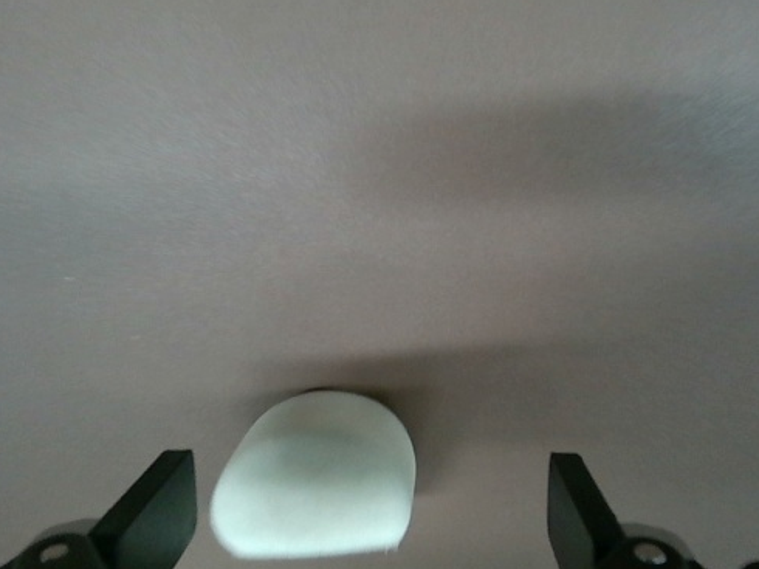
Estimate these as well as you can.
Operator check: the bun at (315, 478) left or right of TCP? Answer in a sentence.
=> For alignment with the bun at (315, 478), the direction of travel is left.
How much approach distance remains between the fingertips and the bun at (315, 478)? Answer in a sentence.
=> The approach depth from the fingertips to the bun at (315, 478) is about 0.8 cm.
